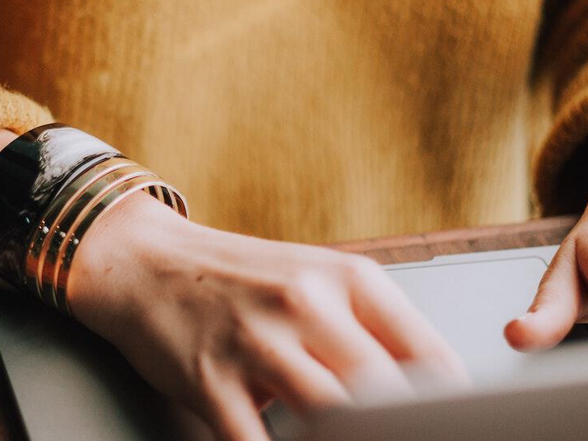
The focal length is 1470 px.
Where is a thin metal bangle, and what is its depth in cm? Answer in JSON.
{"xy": [73, 222], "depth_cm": 56.0}
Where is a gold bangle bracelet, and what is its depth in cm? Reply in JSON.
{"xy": [81, 218], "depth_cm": 56.1}
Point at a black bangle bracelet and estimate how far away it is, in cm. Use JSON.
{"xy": [23, 194], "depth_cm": 56.8}
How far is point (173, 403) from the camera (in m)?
0.518
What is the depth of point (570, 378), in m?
0.363
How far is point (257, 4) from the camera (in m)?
0.834
